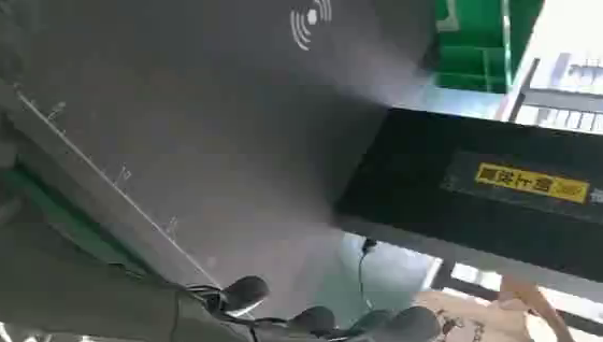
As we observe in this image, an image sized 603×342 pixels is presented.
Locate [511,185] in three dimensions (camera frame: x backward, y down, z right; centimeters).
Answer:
(-39.8, 1.3, 18.6)

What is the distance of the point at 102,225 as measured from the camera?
0.806ft

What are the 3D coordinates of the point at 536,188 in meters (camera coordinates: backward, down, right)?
(-0.387, 0.015, 0.204)

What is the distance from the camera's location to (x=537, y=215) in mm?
373

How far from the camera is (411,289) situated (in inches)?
32.05

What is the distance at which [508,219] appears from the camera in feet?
1.248

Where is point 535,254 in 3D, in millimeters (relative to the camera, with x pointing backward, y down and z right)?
(-355, 66, 187)

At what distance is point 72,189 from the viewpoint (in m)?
0.226

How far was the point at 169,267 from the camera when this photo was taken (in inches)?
11.62

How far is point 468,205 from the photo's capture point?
403 mm

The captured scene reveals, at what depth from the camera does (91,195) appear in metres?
0.236

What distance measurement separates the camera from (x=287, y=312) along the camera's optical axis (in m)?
0.439
